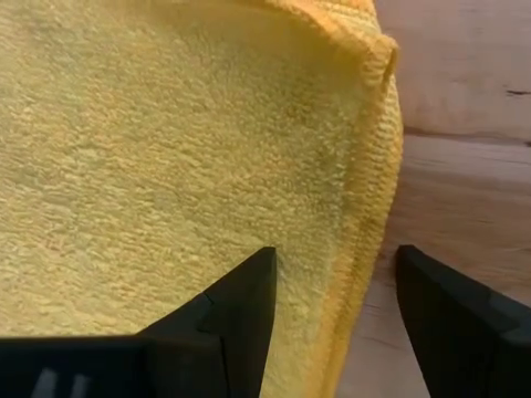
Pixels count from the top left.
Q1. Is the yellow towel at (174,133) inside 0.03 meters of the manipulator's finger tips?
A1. No

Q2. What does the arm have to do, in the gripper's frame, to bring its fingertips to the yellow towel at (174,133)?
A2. Left 0.049 meters, up 0.037 meters, forward 0.011 meters

